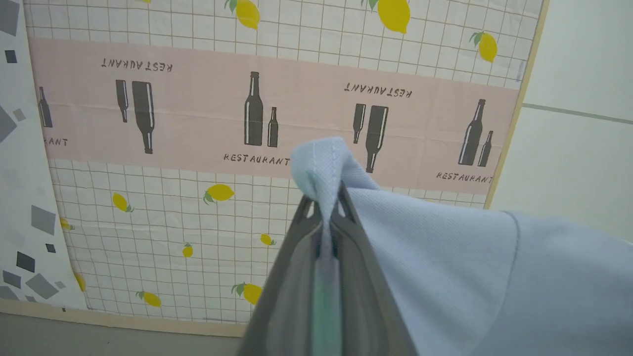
Input: I want to know how far the point at [259, 195] is from the camera. [m] Just the number.
Output: 0.638
Input: For this image, determine the depth of the point at [535, 38]. [m] Just the number.
Output: 0.552
Input: Can you tell how far the point at [427, 166] is from the camera? [m] Just the number.
Output: 0.632
Input: Give the range difference of the point at [200, 280] relative to the point at [470, 74]. [m] Just the number.
Output: 0.147
Input: Who's closer to the camera, the point at [157, 292] or the point at [506, 145]?
Output: point at [506, 145]
